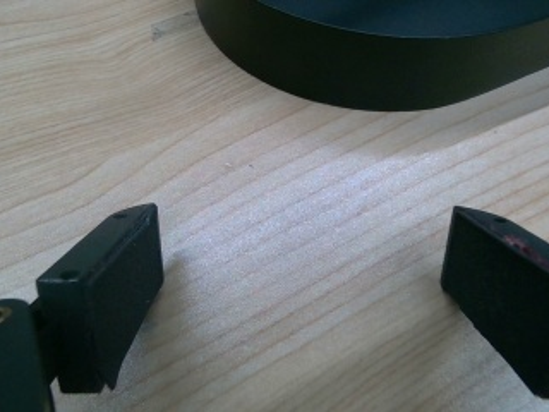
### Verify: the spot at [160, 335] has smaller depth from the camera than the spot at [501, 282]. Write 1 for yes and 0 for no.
0

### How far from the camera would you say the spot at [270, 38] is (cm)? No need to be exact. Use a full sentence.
As far as I can tell, the spot at [270, 38] is 13 centimetres from the camera.

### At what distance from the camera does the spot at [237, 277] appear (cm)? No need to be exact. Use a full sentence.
As far as I can tell, the spot at [237, 277] is 11 centimetres from the camera.

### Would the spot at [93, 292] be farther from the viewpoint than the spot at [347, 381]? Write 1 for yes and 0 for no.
0

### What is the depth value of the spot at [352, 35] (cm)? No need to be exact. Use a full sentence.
The estimated depth of the spot at [352, 35] from the camera is 11 centimetres.

